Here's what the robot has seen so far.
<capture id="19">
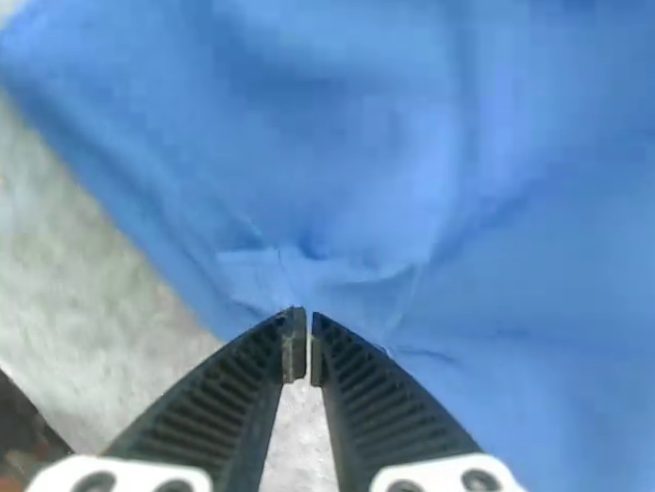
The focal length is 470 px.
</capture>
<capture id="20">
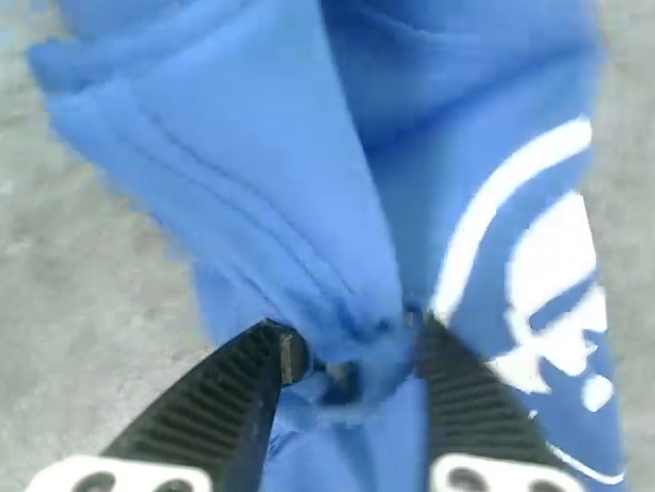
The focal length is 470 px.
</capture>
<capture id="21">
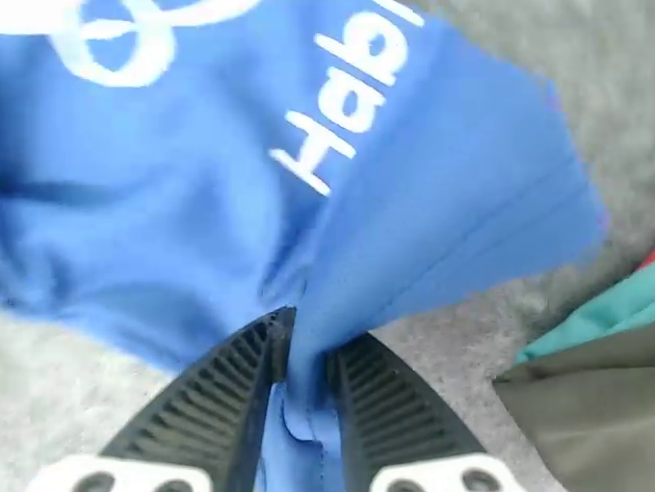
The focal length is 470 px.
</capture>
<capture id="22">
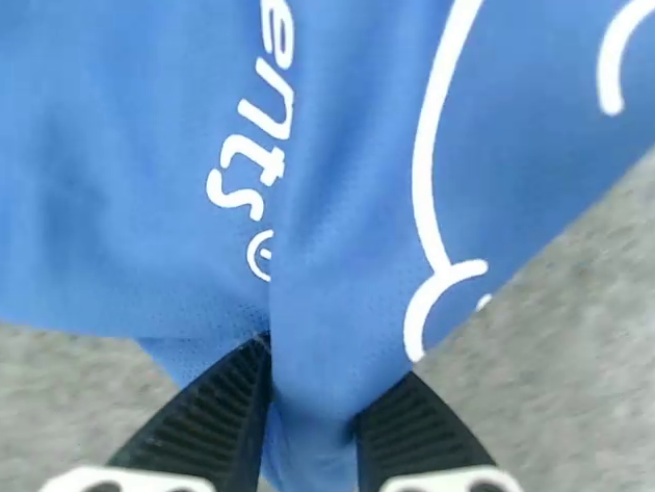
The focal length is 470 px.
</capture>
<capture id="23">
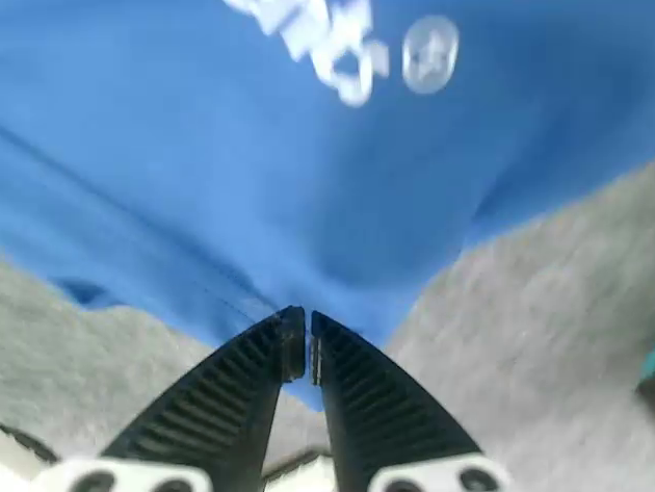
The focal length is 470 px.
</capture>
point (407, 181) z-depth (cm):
14
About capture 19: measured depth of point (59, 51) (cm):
12
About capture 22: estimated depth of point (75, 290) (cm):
14
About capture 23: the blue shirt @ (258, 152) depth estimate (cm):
14
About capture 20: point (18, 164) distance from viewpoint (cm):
14
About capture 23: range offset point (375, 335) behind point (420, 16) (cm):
6
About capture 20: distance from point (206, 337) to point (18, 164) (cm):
7
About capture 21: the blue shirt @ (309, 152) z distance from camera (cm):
15
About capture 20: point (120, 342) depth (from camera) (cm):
16
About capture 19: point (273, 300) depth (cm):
15
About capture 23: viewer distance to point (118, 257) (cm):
18
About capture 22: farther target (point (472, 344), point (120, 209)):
point (472, 344)
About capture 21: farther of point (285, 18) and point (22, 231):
point (22, 231)
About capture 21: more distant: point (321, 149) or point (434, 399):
point (321, 149)
